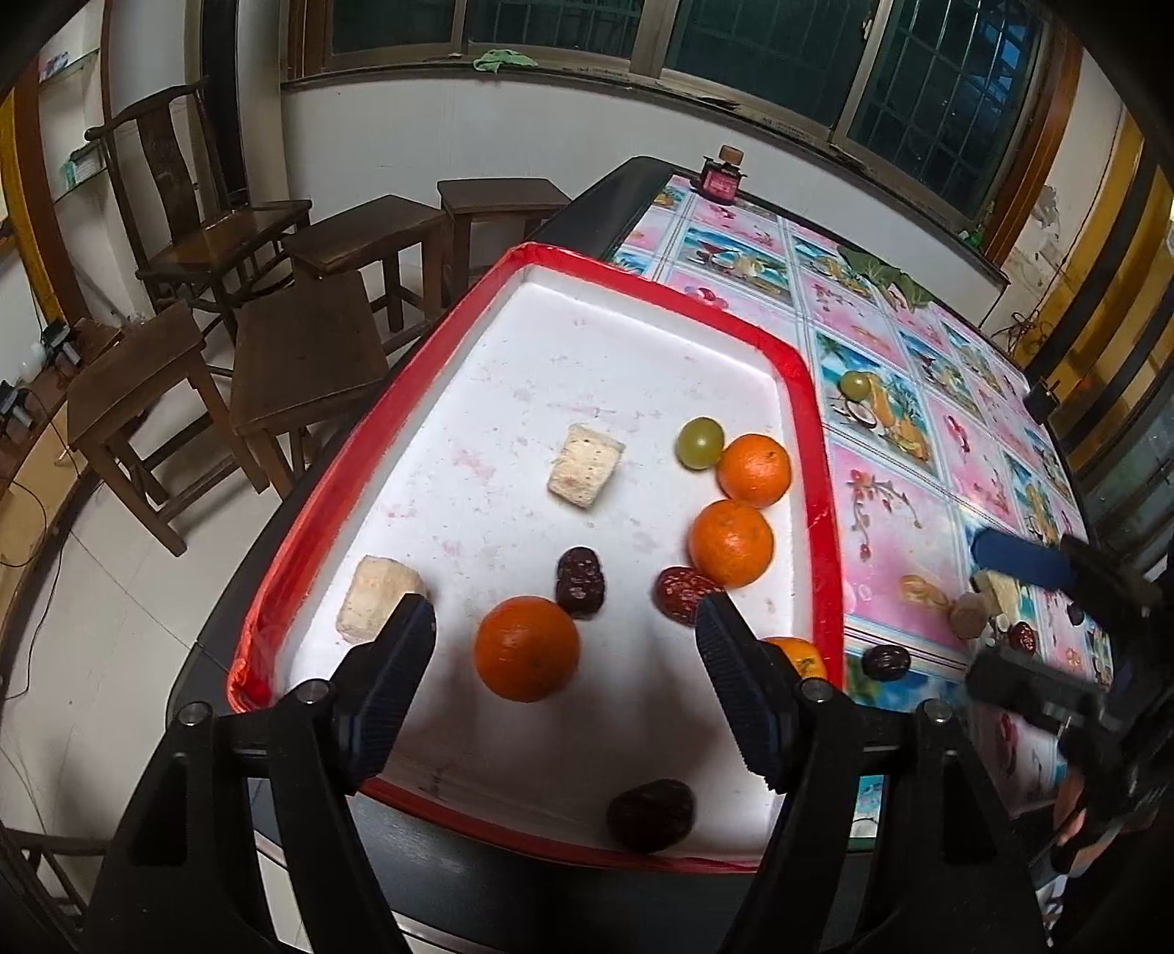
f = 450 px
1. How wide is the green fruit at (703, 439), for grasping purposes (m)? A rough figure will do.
roughly 0.02 m
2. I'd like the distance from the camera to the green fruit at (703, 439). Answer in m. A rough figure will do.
It's about 0.21 m away.
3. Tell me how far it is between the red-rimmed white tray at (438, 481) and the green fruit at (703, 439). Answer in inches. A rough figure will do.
The distance is about 5 in.
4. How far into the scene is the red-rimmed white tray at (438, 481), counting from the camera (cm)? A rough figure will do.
About 19 cm from the camera.
